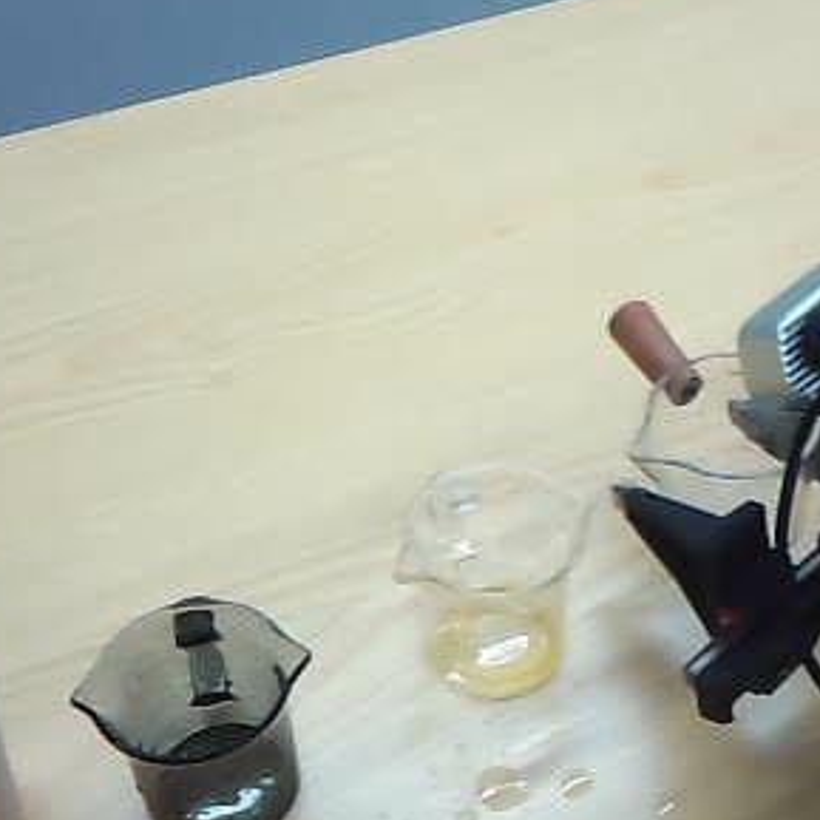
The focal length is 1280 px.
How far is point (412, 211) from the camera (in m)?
0.649
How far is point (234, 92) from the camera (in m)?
0.719
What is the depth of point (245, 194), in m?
0.655
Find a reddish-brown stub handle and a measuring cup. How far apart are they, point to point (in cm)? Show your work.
Reddish-brown stub handle: pixel (634, 324), depth ~ 49.6 cm
Measuring cup: pixel (489, 546), depth ~ 50.1 cm
Offset in the image plane ~ 10.2 cm
Depth offset = 50.1 - 49.6 = 0.5 cm
Straight-line distance = sqrt(offset in the image plane**2 + depth offset**2) = sqrt(10.2**2 + 0.5**2) = 10.2 cm
